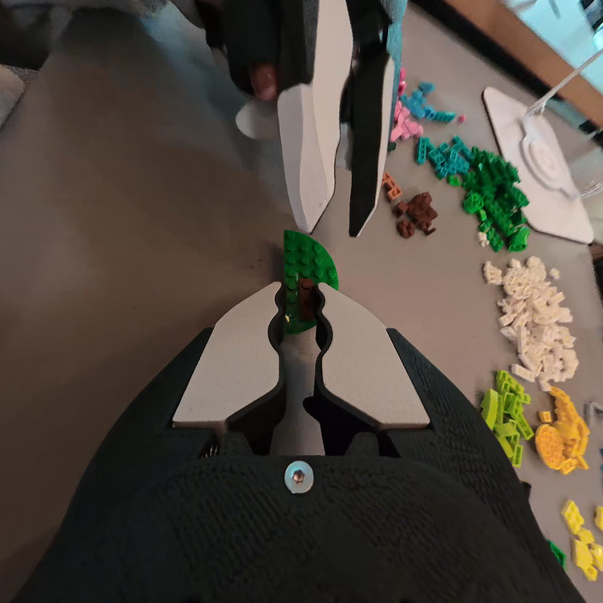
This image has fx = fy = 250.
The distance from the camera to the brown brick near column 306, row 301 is fourteen centimetres.
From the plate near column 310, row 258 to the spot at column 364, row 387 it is nine centimetres.
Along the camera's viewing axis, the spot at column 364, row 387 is seven centimetres out.
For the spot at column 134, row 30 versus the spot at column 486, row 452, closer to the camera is the spot at column 486, row 452.
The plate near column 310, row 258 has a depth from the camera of fifteen centimetres.
